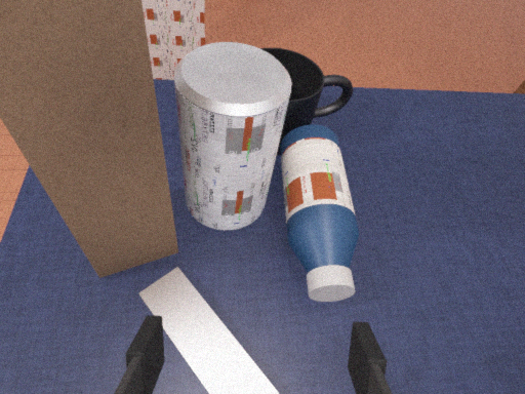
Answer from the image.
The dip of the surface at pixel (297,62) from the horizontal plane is 90 degrees.
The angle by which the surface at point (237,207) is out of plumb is 0 degrees.
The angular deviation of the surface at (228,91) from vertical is 90 degrees.
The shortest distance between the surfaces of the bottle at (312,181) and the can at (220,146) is 12mm.
